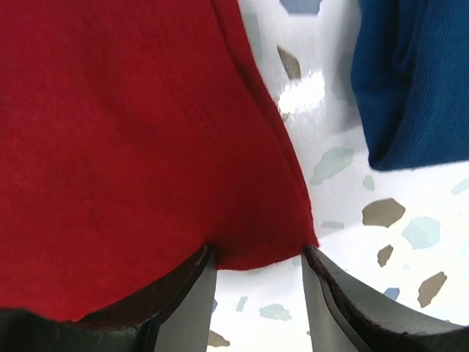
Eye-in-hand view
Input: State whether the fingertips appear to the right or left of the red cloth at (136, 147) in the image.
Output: Right
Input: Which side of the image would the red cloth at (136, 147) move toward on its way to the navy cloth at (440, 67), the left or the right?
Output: Right
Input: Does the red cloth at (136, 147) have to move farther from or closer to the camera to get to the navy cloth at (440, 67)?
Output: Closer
